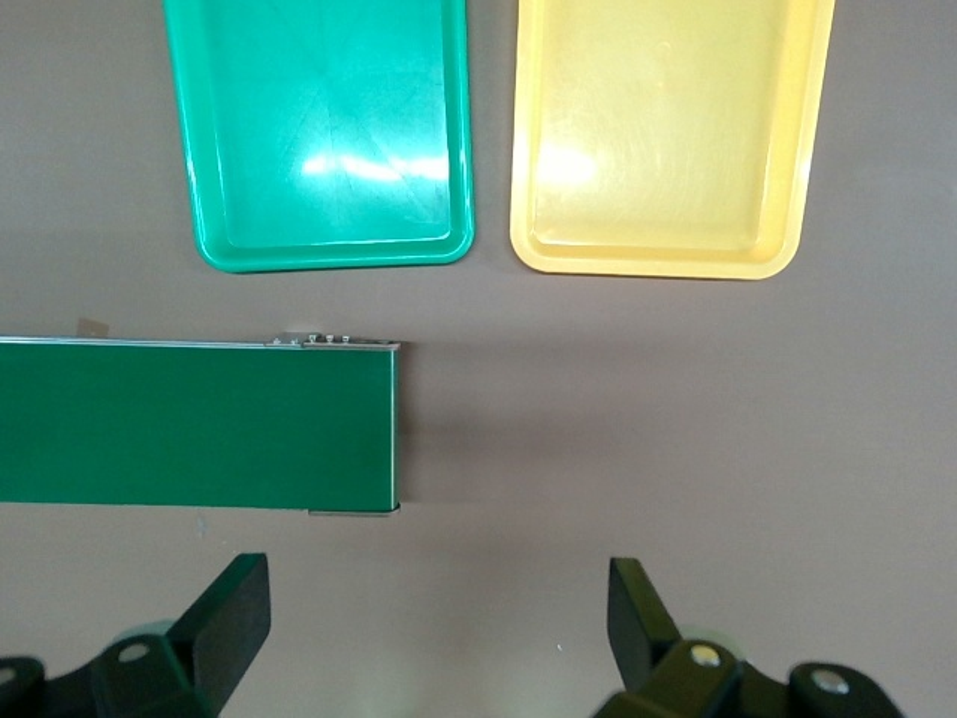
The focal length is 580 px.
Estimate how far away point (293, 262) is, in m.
0.529
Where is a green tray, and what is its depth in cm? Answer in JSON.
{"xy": [323, 108], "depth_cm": 52.2}
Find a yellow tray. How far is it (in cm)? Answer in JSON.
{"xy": [666, 112], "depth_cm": 52.5}
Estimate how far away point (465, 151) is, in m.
0.518
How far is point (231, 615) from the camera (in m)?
0.128
